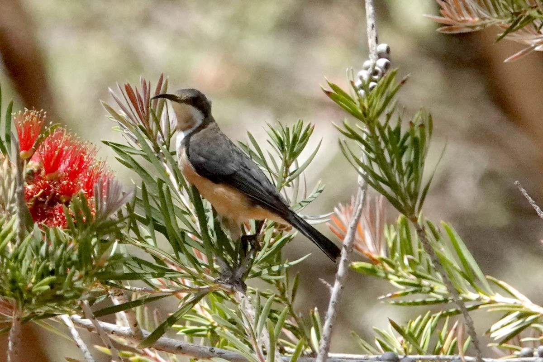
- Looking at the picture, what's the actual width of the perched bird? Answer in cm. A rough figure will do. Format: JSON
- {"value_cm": 3}
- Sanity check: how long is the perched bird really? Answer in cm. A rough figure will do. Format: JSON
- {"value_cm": 14}
